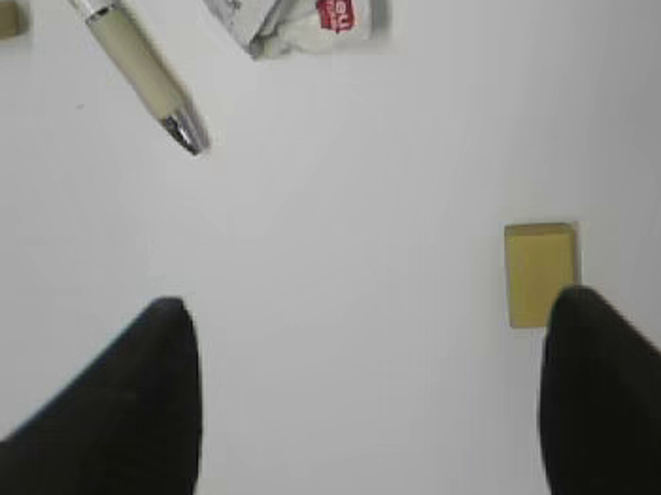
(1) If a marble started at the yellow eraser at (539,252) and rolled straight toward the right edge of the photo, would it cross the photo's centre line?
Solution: No.
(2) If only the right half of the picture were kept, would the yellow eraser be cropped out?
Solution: No.
